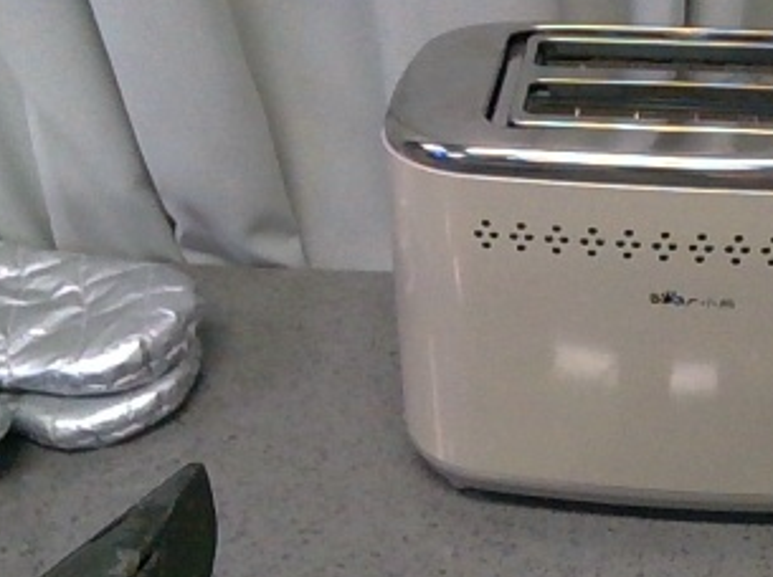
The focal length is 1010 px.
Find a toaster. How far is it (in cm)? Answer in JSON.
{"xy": [705, 282], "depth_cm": 38.5}
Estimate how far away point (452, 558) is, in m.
0.438
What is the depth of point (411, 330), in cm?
42.7
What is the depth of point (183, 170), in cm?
60.6
